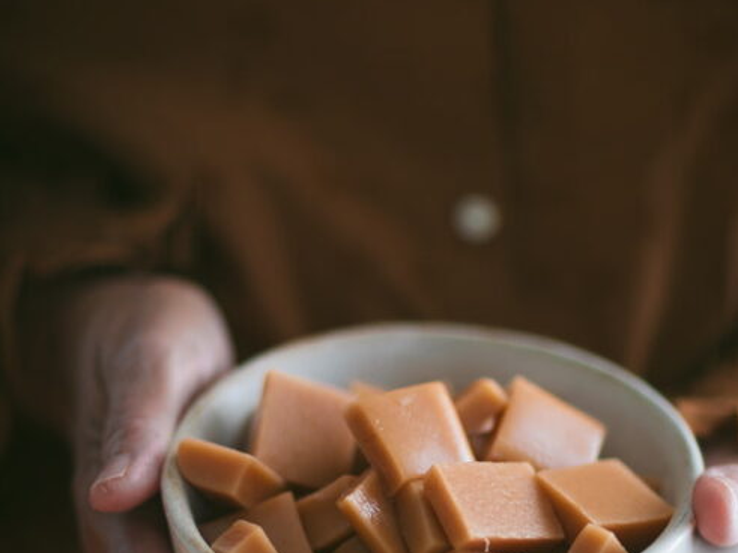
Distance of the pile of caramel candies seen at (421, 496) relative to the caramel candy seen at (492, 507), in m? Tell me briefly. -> Best guess: 0.016 metres.
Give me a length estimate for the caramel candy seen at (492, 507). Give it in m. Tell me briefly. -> Roughly 0.031 metres.
